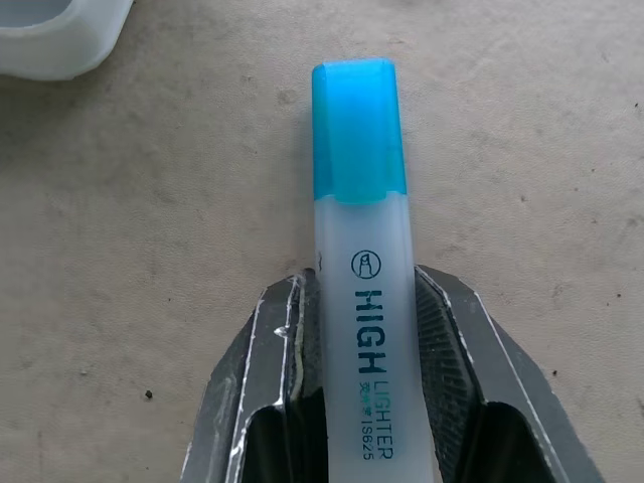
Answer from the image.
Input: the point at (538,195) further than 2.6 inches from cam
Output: Yes.
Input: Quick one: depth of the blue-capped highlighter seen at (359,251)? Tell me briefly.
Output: I'd estimate 3.6 inches.
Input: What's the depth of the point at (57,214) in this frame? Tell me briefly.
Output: About 4.2 inches.
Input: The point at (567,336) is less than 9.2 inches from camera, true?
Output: Yes.
